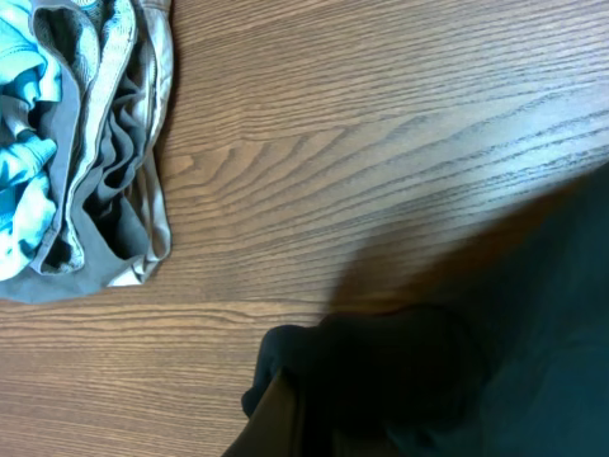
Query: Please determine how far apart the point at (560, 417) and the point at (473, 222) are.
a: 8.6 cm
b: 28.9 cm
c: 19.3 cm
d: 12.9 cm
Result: d
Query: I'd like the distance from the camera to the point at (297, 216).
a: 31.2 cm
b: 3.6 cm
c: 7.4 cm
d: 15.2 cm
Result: a
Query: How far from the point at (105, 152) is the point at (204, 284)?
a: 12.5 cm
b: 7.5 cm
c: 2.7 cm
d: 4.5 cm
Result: a
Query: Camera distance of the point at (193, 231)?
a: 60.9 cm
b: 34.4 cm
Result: b
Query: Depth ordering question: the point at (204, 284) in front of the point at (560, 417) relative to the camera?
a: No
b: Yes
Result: a
